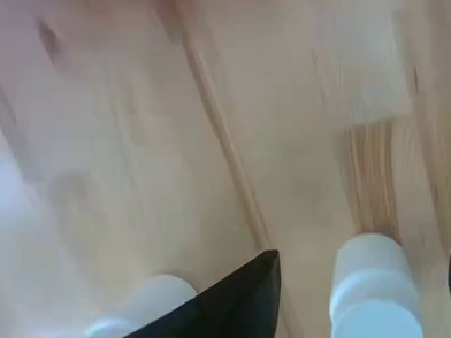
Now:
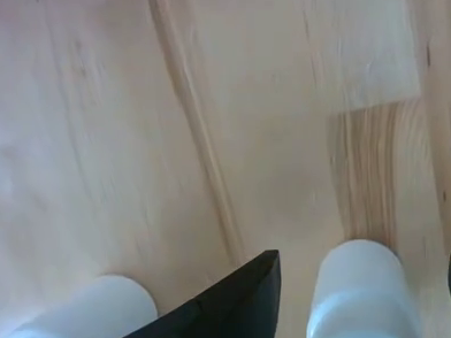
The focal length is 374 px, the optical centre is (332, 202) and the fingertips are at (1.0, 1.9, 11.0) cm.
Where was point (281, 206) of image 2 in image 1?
[301, 209]
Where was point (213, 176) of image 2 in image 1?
[243, 189]
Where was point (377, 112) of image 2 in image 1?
[376, 127]
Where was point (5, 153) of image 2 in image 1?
[71, 179]
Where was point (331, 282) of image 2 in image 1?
[347, 268]
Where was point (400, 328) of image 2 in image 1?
[404, 300]
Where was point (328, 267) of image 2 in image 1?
[343, 256]
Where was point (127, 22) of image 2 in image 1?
[167, 68]
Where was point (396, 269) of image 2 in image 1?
[400, 255]
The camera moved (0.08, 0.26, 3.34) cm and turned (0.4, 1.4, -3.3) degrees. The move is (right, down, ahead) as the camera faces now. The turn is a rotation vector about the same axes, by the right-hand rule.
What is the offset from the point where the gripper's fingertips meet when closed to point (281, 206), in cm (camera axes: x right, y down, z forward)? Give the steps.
In image 1: (301, 209)
Lens distortion: small
With the camera's turn undone = (301, 209) rotated by (-0.4, -1.4, 3.3) degrees = (291, 210)
Disparity in x = 291 - 281 = 10 px
Pixels from centre = 291 - 332 = -41 px
Depth = (focal length × move right - pixels from centre × move ahead) / disparity = (374 × 0.08 - (-41) × 3.34) / 10 = (29.92 - (-136.94)) / 10 = 166.86 / 10 = 16.7 cm
Right of the camera = (x - centre x) × depth / focal length = (281 - 332) × 16.7 / 374 = -2.3 cm
Down from the camera = (y - centre y) × depth / focal length = (206 - 202) × 16.7 / 374 = 0.2 cm
Offset = (right, down, depth) - fingertips = (-2.3, 0.2, 16.7) - (1.0, 1.9, 11.0) = (-3.3, -1.7, 5.7) cm
Would the fingertips close on that exact spot? no
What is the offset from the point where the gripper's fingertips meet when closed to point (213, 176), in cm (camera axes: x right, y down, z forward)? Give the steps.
In image 1: (243, 189)
Lens distortion: small
With the camera's turn undone = (243, 189) rotated by (-0.4, -1.4, 3.3) degrees = (234, 186)
Disparity in x = 234 - 213 = 21 px
Pixels from centre = 234 - 332 = -98 px
Depth = (focal length × move right - pixels from centre × move ahead) / disparity = (374 × 0.08 - (-98) × 3.34) / 21 = (29.92 - (-327.32)) / 21 = 357.24 / 21 = 17.0 cm
Right of the camera = (x - centre x) × depth / focal length = (213 - 332) × 17.0 / 374 = -5.4 cm
Down from the camera = (y - centre y) × depth / focal length = (176 - 202) × 17.0 / 374 = -1.2 cm
Offset = (right, down, depth) - fingertips = (-5.4, -1.2, 17.0) - (1.0, 1.9, 11.0) = (-6.4, -3.1, 6.0) cm
Would the fingertips close on that exact spot? no
